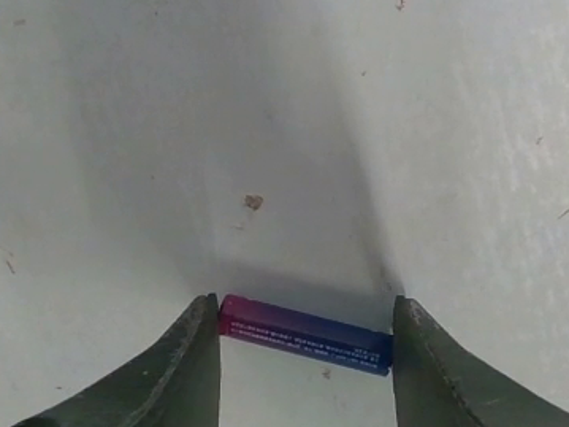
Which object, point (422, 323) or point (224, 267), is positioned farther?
point (224, 267)

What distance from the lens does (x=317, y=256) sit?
14.9 cm

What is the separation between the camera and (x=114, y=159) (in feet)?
0.495

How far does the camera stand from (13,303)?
16.2 cm

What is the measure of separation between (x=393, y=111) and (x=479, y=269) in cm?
4.2

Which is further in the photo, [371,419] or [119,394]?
[371,419]

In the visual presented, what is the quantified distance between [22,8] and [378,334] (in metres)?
0.112

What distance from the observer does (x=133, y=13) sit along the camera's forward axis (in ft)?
0.472

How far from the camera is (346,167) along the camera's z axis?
0.474 ft

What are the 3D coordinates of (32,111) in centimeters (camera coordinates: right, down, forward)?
(-6.0, -2.4, 15.1)

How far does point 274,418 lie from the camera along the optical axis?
0.522 feet

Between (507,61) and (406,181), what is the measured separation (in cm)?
3.4

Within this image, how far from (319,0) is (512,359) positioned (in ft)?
0.316

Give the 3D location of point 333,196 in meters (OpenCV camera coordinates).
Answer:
(0.012, -0.004, 0.146)

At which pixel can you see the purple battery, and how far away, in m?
[306,334], 0.149 m

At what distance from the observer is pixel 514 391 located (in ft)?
0.289

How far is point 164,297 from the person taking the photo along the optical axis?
0.513ft

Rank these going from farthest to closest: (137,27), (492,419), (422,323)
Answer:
(137,27), (422,323), (492,419)
